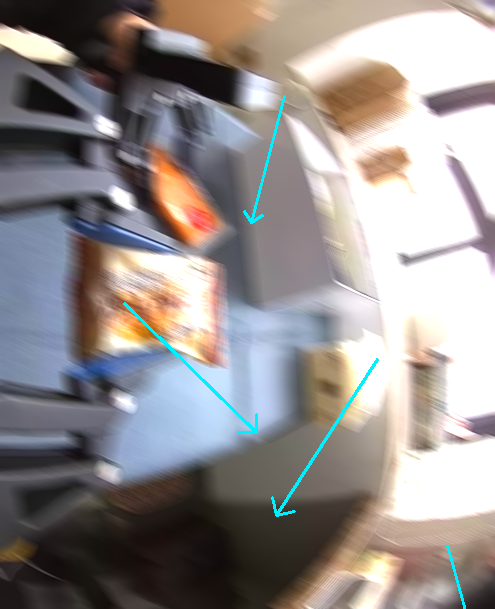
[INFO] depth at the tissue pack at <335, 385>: 35.6 cm
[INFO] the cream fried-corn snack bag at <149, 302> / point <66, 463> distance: 7.3 cm
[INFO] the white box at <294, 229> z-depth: 29.4 cm
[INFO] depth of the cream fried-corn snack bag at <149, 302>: 10.1 cm
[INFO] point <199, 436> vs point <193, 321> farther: point <199, 436>
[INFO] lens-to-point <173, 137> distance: 27.3 cm
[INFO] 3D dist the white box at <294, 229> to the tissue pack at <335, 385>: 23.9 cm
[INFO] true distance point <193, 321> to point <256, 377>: 21.0 cm
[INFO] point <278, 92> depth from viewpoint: 66.2 cm
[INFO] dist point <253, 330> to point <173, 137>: 28.5 cm
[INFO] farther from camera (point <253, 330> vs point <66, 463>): point <253, 330>
